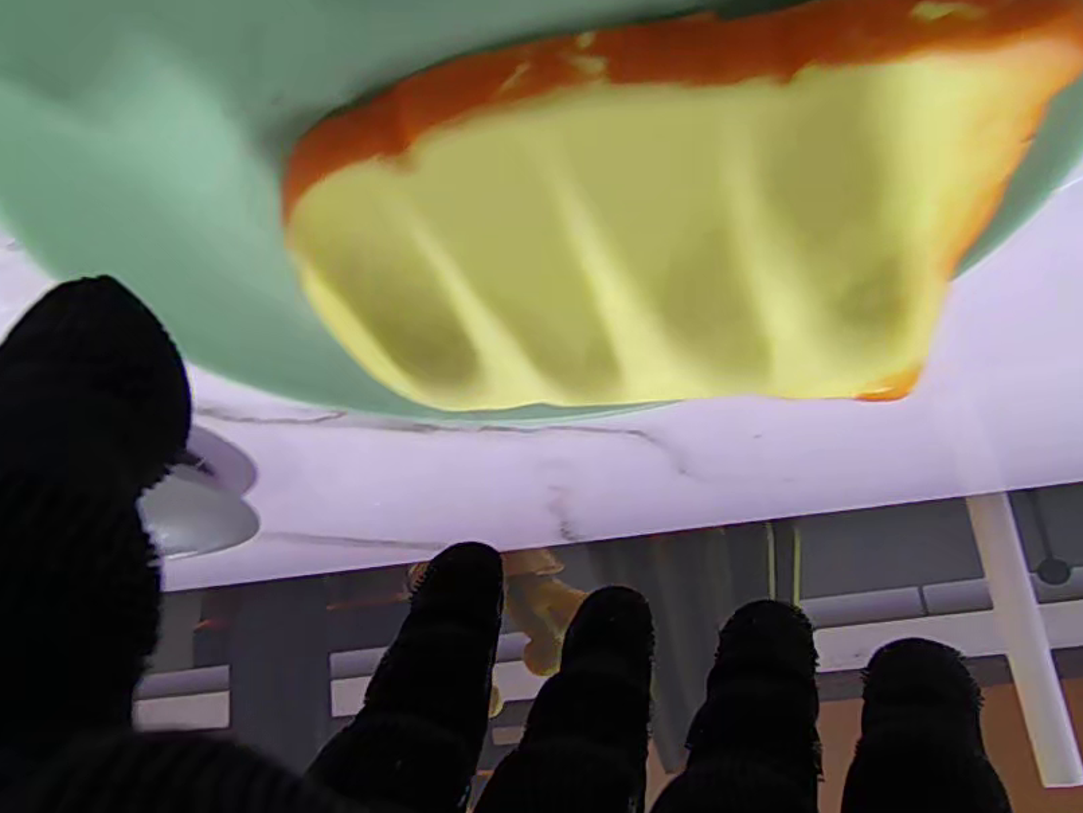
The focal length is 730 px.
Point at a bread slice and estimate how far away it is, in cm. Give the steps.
Pixel: (659, 210)
Endpoints: (285, 208), (1004, 187)
Size in pixels = √((1004 - 285)² + (208 - 187)²) = 719 px
Real size ≈ 12.6 cm
Depth = focal length · real size / size in pixels = 730 · 12.6 / 719 = 12.8 cm
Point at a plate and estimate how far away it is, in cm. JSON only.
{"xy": [145, 49], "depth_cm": 10.6}
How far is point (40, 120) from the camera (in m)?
0.109
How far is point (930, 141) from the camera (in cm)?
11.3
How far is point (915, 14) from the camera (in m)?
0.101
